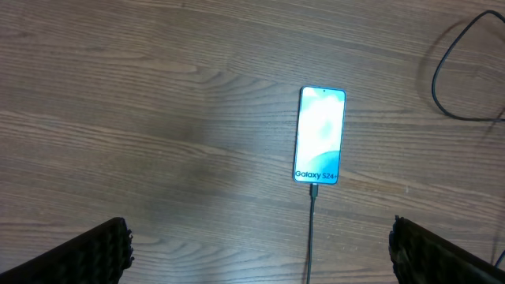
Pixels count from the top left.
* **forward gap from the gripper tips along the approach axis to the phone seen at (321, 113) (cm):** 33
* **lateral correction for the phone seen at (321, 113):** right
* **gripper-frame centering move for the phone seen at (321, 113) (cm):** 11 to the right, 7 down
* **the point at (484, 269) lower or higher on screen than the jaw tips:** lower
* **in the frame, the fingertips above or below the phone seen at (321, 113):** below
